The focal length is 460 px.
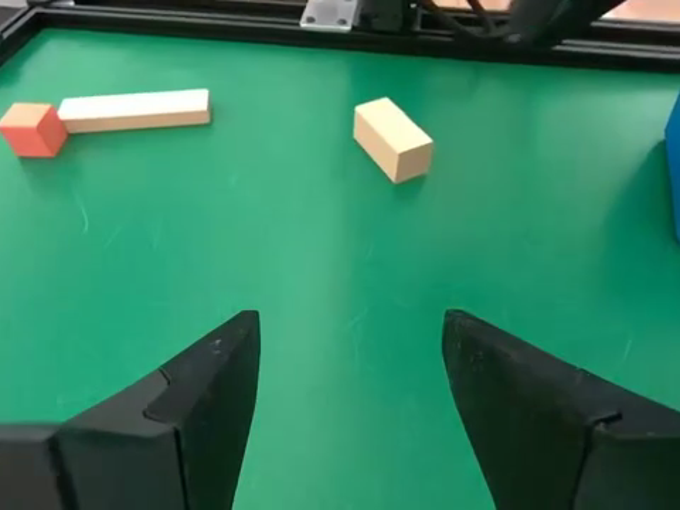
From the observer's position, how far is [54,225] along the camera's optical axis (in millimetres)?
296

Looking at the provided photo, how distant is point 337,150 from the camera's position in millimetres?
354

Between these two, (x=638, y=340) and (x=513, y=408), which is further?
(x=638, y=340)

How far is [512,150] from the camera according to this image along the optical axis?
0.361 m

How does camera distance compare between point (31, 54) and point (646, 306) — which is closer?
point (646, 306)

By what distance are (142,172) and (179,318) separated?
136 mm

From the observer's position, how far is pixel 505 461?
81mm

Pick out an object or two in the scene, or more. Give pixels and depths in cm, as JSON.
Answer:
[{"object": "cream block", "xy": [393, 139], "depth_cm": 32.1}, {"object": "red cube", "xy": [31, 128], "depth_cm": 31.9}, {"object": "cream bar", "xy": [133, 109], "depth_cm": 35.8}]

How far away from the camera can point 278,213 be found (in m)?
0.310

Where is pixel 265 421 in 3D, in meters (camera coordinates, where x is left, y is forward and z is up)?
(0.037, 0.223, -0.082)

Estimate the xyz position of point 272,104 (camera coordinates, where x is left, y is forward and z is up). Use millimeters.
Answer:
(58, 391, 129)

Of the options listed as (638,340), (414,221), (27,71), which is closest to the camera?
(638,340)

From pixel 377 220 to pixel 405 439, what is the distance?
0.470 feet

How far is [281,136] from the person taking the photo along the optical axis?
36.3 centimetres

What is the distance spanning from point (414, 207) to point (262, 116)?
6.05 inches

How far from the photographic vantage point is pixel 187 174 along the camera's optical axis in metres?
0.332

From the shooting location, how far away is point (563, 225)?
1.027 ft

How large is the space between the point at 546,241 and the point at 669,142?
15.1 cm
